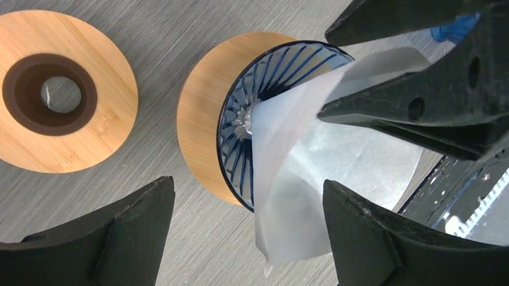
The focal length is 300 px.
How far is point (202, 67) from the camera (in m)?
0.183
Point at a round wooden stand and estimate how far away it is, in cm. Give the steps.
Location: (32, 45)
Endpoints: (49, 12), (49, 172)
Size in pixels = 172 − 12 = 160 px
Physical size ≈ 11.8 cm
Distance from the camera = focal length × physical size / size in pixels = 300 × 11.8 / 160 = 22.1 cm
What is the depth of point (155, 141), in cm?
27.4
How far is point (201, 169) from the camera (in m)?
0.194
